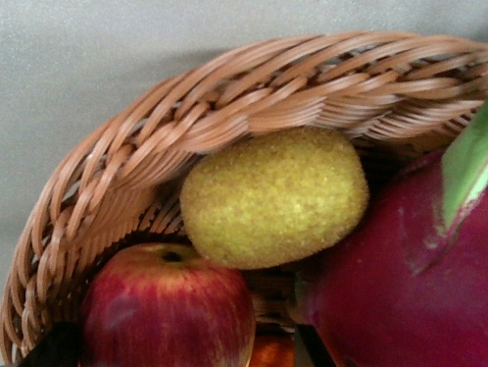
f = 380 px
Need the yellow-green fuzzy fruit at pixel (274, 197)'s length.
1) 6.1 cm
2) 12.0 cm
1
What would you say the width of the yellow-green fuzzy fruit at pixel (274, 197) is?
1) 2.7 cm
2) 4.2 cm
2
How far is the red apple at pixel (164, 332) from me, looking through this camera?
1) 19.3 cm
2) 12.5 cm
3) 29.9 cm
2
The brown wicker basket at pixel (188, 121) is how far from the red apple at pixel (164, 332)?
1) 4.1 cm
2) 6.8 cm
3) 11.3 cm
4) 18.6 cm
2
